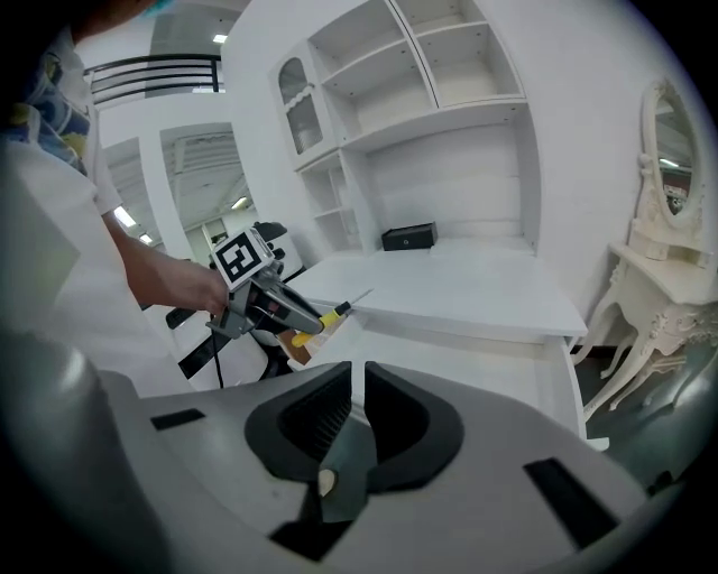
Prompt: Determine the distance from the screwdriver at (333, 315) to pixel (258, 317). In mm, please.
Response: 122

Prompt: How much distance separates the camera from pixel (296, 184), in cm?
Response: 110.5

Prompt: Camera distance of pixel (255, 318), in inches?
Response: 9.4

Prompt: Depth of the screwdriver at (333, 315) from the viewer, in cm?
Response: 27.0

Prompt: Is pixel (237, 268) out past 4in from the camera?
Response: yep

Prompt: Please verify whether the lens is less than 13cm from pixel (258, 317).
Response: nope

